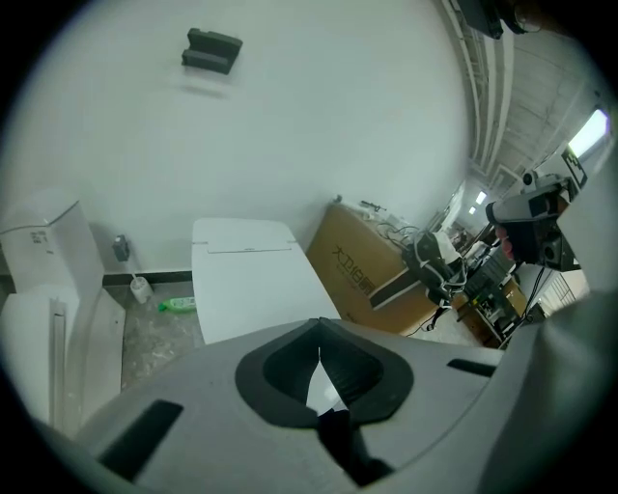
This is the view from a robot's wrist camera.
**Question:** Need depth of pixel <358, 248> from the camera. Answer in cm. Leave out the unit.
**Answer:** 77.1

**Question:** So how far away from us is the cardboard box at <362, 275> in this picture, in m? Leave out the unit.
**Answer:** 0.753

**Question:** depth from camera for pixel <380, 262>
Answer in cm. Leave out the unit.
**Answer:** 67.2

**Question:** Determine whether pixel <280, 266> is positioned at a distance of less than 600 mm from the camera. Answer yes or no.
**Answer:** Yes.

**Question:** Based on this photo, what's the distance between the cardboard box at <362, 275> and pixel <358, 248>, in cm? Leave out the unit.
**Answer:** 14.7

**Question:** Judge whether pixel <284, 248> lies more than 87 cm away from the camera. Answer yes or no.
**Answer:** No.

